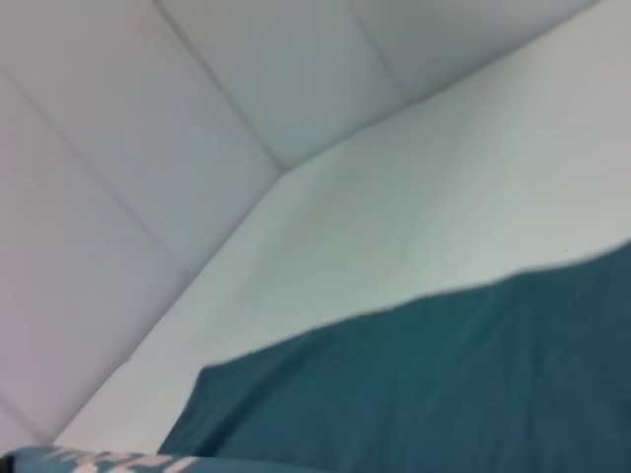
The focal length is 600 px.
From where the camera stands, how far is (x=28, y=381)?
962 mm

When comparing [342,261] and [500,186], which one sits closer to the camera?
[500,186]

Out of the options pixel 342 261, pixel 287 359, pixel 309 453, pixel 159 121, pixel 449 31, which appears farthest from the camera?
pixel 159 121

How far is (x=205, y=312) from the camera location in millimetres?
986

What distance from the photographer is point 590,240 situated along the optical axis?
1.554ft

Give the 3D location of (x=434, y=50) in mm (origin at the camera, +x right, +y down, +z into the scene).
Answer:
(207, -345, 1098)

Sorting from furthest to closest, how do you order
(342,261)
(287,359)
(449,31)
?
1. (449,31)
2. (342,261)
3. (287,359)

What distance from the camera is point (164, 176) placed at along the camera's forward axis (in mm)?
1240

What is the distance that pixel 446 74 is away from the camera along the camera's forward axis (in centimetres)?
111.5

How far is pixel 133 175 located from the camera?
1.189 metres

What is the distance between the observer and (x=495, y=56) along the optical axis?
105.0cm

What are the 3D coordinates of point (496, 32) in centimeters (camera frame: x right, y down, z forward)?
(29.9, -35.4, 102.8)

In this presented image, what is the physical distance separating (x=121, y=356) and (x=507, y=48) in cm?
86.6

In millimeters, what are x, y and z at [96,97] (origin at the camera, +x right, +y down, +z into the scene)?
(-435, -276, 1167)

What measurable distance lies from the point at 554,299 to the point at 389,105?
838 millimetres

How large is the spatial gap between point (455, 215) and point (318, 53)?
66.5cm

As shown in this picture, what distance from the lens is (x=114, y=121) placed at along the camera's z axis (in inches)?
46.63

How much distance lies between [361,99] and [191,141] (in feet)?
1.246

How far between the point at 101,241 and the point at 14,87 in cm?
30.6

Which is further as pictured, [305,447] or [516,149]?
[516,149]

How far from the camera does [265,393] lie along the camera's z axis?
0.601 meters

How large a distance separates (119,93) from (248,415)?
83.9 centimetres

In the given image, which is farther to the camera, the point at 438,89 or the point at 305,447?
the point at 438,89
